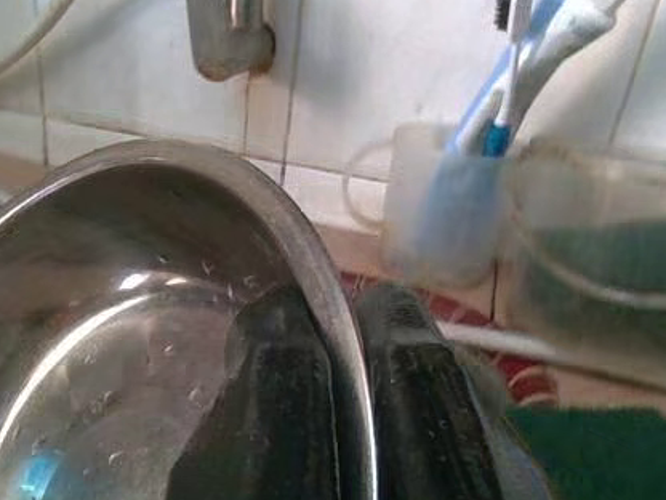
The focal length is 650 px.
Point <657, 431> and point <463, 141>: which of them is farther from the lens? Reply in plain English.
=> Comparing point <463, 141> and point <657, 431>, the more distant object is point <463, 141>.
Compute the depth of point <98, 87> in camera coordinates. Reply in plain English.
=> The camera's distance to point <98, 87> comes out to 44 cm.
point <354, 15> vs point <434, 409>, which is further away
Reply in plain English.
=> In this photo, of point <354, 15> and point <434, 409>, the more distant one is point <354, 15>.
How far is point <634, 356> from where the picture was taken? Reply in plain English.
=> Along the camera's viewing axis, point <634, 356> is 30 cm out.
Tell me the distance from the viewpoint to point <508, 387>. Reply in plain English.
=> From where the picture was taken, point <508, 387> is about 31 cm away.
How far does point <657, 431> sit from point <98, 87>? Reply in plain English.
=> Point <98, 87> and point <657, 431> sit about 39 cm from each other.
